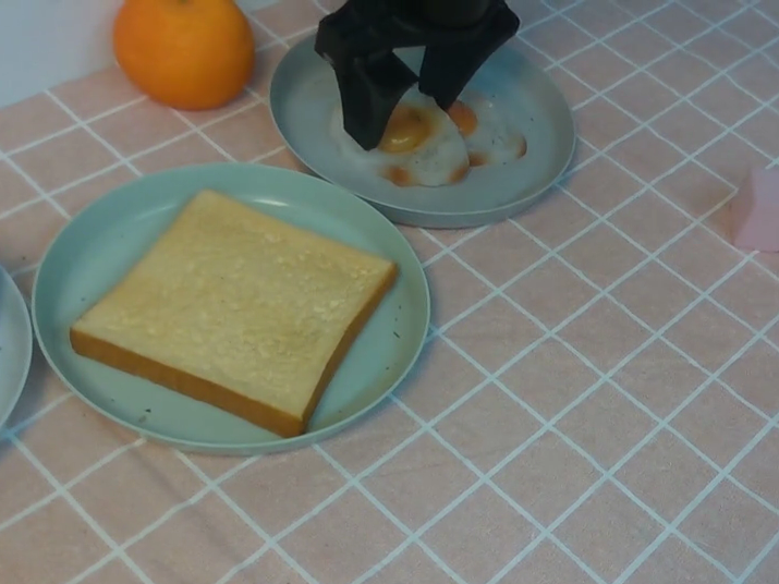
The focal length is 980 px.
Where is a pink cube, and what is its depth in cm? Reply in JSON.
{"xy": [770, 199], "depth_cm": 58.3}
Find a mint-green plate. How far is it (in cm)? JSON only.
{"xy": [112, 232], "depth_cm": 51.6}
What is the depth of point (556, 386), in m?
0.52
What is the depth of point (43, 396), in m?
0.46
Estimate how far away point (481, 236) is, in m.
0.57
